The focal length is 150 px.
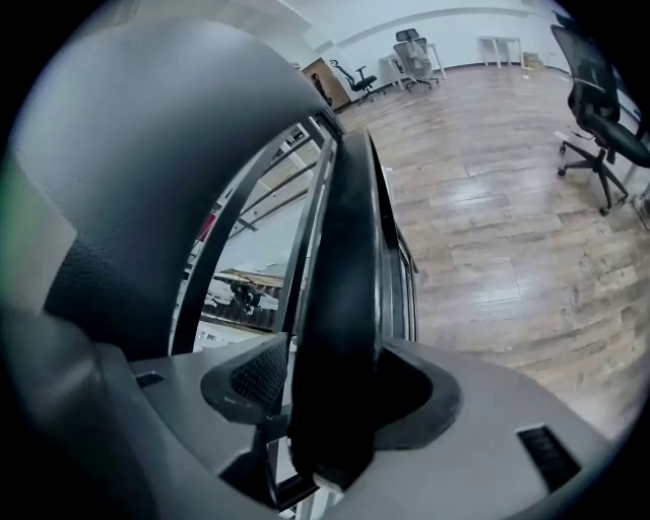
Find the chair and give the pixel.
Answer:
[341,306]

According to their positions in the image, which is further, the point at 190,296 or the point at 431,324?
the point at 431,324

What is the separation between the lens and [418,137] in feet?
3.697

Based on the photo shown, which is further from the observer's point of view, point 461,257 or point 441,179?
point 441,179

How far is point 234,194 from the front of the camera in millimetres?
238

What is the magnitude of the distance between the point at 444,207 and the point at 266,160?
38.05 inches

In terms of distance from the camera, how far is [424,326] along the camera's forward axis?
618mm

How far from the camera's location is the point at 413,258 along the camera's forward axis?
779mm

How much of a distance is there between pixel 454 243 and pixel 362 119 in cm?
265.5

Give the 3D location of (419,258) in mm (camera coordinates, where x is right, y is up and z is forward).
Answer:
(492, 8, 762)

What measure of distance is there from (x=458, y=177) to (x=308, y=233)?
1.117 meters

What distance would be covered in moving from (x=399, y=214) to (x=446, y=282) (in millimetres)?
521

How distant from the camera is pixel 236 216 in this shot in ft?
0.777

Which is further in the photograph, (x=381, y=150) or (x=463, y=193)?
(x=381, y=150)

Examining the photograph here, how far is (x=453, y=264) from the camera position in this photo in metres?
0.644

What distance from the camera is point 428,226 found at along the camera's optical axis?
0.797 meters

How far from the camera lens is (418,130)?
1166 millimetres

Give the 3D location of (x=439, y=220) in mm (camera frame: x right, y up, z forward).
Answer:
(641, 227, 769)
